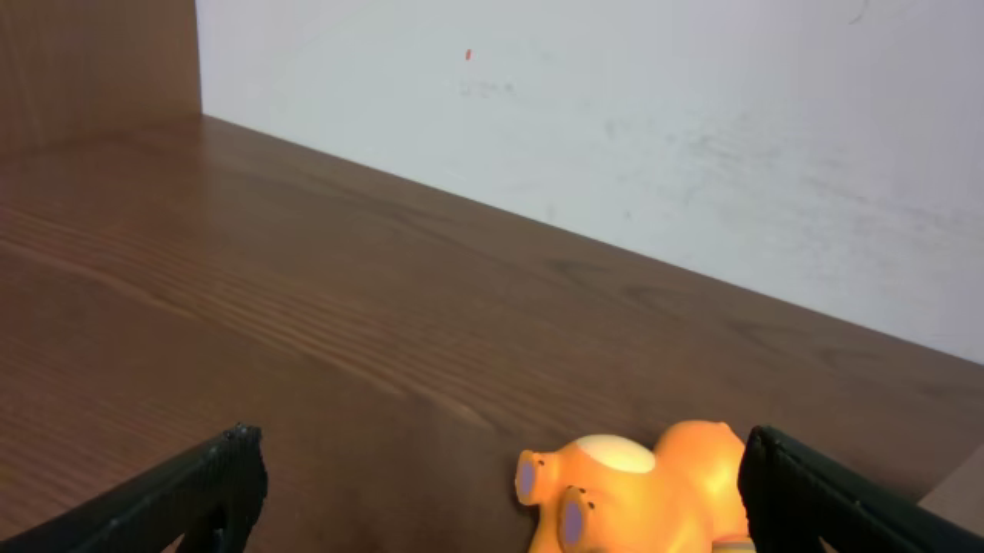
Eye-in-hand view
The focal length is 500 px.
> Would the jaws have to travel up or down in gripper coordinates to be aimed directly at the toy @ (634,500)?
Down
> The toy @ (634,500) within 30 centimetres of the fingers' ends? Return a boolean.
True
